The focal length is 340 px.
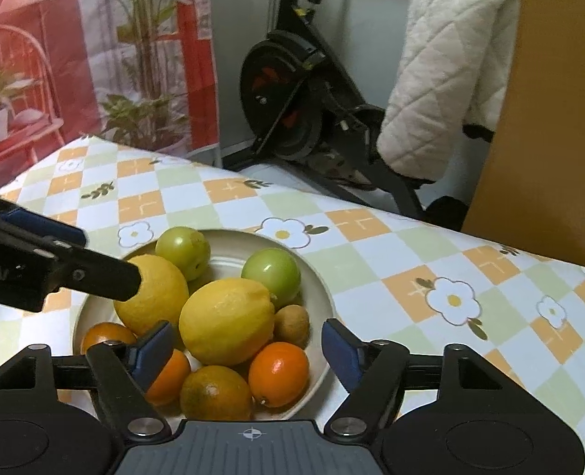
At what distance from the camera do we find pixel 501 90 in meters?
0.520

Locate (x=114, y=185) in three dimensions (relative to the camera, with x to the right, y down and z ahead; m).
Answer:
(-0.238, -0.072, 0.417)

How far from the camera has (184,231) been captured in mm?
275

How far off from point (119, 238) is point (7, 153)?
726mm

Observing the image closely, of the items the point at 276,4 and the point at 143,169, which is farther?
the point at 276,4

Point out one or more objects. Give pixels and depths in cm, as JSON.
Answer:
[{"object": "brown fruit", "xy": [292, 324], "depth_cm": 23.8}, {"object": "green fruit", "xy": [271, 271], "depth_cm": 25.1}, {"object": "lemons", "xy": [227, 322], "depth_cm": 20.1}]

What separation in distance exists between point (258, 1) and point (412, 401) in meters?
1.551

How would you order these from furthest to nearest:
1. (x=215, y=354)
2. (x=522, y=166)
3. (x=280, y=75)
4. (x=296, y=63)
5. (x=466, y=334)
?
1. (x=280, y=75)
2. (x=296, y=63)
3. (x=522, y=166)
4. (x=466, y=334)
5. (x=215, y=354)

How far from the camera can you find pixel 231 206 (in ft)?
1.272

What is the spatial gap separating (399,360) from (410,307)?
8.27 inches

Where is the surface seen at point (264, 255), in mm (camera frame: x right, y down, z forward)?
(-21, 14, 263)

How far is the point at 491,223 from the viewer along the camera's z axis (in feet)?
1.608

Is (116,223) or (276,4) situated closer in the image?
(116,223)

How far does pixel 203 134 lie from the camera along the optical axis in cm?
111.2

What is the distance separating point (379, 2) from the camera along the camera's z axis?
1.005 metres

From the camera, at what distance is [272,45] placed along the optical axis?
3.594 ft

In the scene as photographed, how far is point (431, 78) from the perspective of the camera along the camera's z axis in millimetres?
556

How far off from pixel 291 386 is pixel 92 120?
960mm
